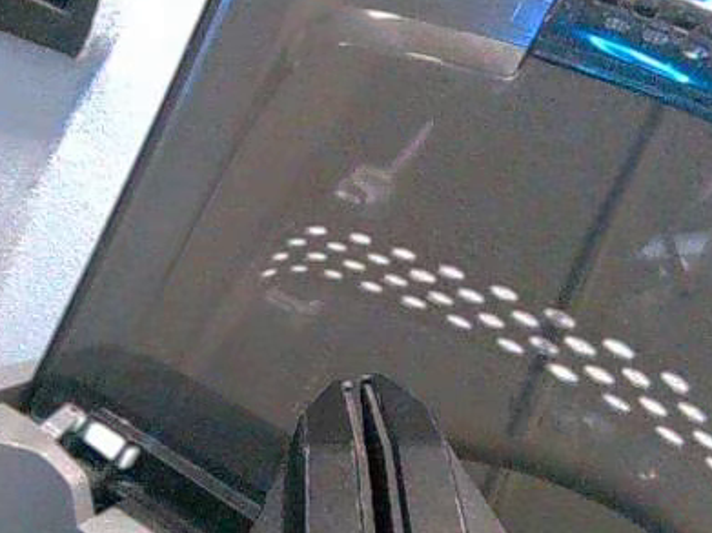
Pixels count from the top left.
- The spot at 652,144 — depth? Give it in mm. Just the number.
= 305
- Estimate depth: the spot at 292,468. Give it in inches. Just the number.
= 3.4
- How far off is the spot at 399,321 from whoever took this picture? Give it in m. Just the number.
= 0.324
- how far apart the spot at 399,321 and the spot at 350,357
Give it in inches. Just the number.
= 1.1
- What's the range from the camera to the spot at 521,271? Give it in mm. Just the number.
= 313
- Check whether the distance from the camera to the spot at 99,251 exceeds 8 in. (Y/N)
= Y
